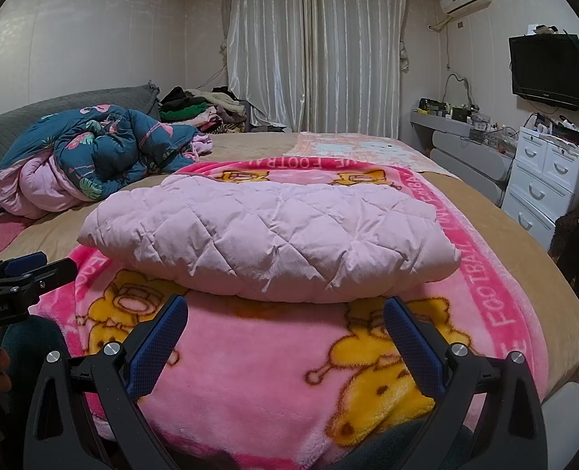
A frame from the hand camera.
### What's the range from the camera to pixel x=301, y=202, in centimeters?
About 35.5 cm

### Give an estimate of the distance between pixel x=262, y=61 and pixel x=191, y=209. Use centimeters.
About 285.3 cm

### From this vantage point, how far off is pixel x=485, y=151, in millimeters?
About 1224 mm

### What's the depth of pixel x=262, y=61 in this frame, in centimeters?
About 233.2 cm

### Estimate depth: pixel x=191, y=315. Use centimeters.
About 29.5 cm

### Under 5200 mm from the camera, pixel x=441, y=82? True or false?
True

